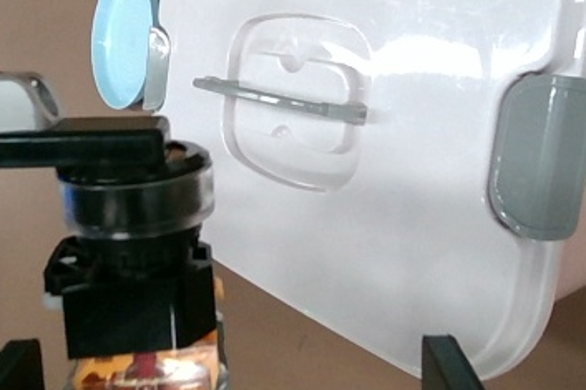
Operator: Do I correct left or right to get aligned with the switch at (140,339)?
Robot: It's left for the switch at (140,339).
